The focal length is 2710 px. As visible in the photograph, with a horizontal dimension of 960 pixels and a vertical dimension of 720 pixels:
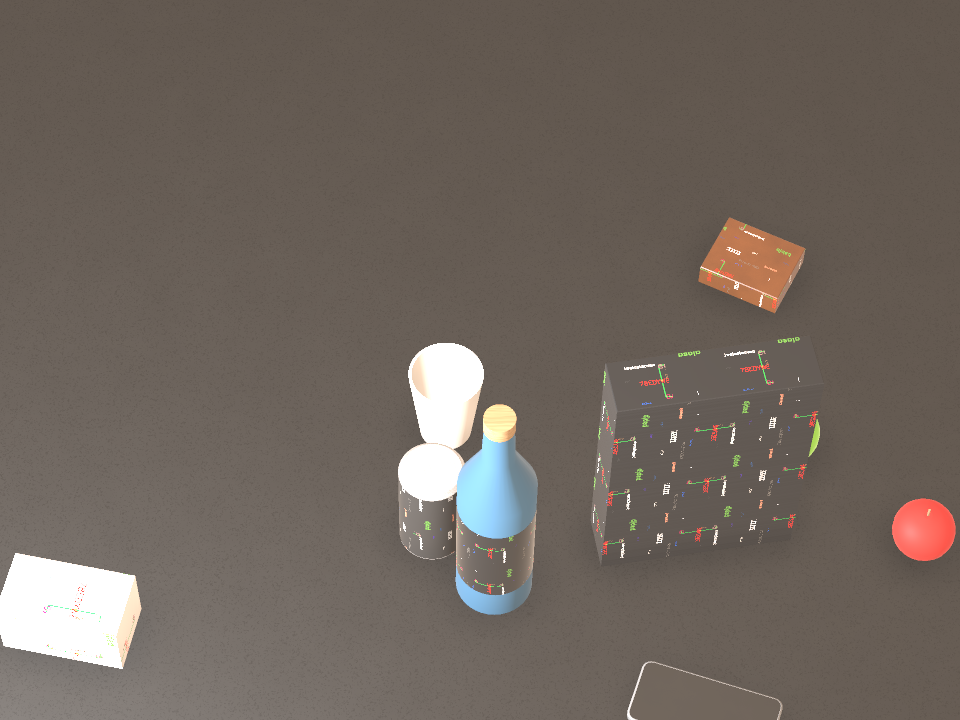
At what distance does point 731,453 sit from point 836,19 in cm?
74.6

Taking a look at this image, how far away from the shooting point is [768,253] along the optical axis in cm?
288.6

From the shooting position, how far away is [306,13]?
3101 mm

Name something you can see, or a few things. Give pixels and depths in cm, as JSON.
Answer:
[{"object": "box", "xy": [69, 610], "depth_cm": 259.0}, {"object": "cup", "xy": [446, 392], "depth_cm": 278.3}]

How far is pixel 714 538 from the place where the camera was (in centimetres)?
269.3

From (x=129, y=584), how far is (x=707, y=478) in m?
0.56

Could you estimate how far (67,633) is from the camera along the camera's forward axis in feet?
8.50

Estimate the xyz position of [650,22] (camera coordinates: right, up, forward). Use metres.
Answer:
(0.195, 0.387, 3.100)

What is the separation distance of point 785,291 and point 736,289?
53 millimetres

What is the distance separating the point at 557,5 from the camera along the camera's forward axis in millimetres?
3113

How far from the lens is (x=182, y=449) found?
277.2 cm

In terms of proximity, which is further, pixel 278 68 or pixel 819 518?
pixel 278 68

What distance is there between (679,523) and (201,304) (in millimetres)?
580

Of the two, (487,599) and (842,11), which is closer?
(487,599)

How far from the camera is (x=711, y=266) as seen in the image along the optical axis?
287.6 centimetres

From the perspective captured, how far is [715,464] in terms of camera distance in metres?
2.57

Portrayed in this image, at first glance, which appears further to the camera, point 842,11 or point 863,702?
point 842,11

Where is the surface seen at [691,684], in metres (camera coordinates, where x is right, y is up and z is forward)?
(0.205, -0.314, 2.622)
